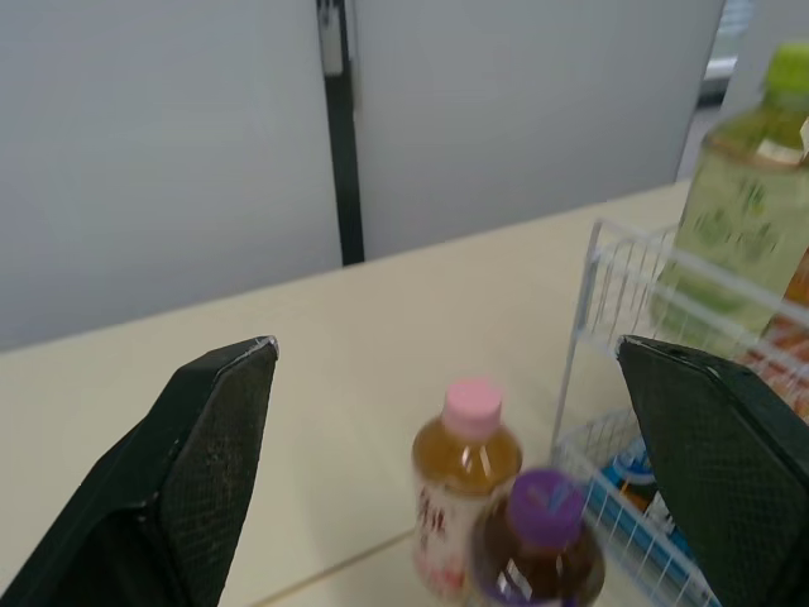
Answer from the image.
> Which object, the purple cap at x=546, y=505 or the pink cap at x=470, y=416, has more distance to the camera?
pink cap
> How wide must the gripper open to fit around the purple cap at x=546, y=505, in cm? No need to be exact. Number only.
3
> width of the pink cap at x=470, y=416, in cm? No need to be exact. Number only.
3
